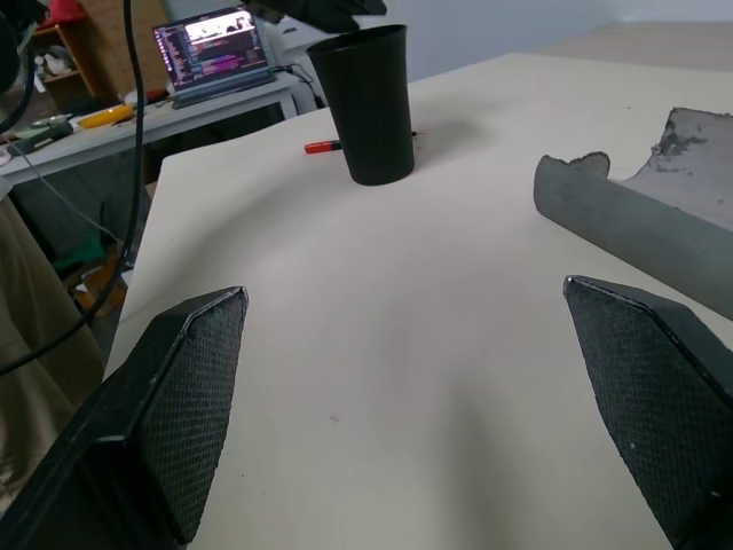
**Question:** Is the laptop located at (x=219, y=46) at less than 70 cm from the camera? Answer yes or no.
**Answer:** No.

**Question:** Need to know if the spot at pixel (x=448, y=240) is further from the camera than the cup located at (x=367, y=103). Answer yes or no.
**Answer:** No.

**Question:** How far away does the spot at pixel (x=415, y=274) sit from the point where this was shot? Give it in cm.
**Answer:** 28.8

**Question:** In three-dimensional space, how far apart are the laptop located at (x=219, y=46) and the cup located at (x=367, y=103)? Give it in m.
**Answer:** 1.247

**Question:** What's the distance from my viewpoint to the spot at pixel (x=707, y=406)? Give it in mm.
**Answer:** 60

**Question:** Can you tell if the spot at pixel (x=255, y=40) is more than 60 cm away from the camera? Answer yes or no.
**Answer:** Yes.

